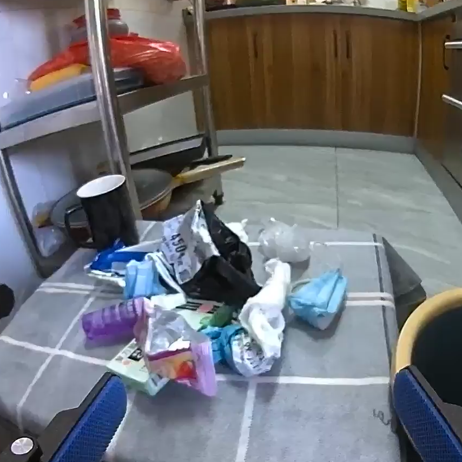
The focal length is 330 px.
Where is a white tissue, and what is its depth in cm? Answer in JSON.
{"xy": [262, 317], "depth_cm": 30.3}
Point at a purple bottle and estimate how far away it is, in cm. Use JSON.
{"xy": [114, 322], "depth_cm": 34.8}
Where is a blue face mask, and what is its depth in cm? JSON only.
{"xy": [316, 300], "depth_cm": 35.4}
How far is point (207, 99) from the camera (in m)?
0.946
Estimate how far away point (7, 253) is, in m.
0.653
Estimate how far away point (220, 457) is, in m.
0.246
